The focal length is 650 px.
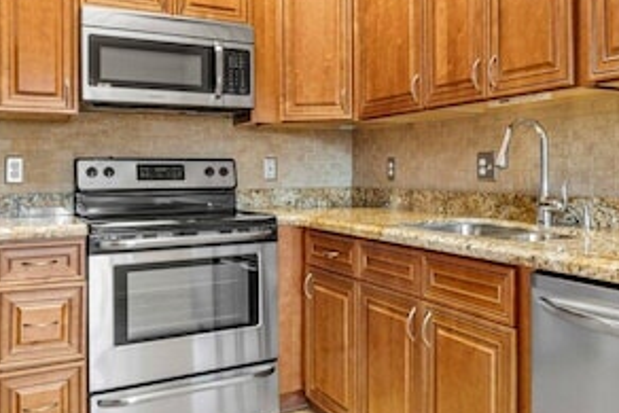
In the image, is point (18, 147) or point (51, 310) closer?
point (51, 310)

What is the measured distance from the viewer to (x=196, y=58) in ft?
9.73

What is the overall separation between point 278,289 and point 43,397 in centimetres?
96

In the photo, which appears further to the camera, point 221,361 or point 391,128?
point 391,128

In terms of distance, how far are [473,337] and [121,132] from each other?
2.05 m

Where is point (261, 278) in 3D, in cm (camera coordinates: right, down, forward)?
(-19, 30, 281)

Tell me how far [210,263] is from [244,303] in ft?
0.77

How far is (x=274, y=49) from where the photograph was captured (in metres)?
3.14

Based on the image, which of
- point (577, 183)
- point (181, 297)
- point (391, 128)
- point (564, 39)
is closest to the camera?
point (564, 39)

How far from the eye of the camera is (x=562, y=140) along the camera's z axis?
2.31 m

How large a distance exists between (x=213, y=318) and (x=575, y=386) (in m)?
1.63

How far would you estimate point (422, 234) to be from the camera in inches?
80.6

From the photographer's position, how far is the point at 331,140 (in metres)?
3.63

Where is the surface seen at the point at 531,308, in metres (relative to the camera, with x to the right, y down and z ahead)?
(0.57, 0.26, 1.61)

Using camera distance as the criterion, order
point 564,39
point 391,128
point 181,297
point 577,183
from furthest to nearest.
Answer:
point 391,128 → point 181,297 → point 577,183 → point 564,39

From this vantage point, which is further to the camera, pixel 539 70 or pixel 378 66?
pixel 378 66

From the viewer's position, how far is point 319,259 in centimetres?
275

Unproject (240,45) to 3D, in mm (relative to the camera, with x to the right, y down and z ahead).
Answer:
(-303, -746, 3036)

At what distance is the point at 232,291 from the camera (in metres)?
2.78

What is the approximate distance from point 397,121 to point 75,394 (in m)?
1.77

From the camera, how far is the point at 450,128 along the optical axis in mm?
2910

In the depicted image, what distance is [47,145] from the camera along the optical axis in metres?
3.08

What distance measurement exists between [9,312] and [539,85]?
6.59 feet
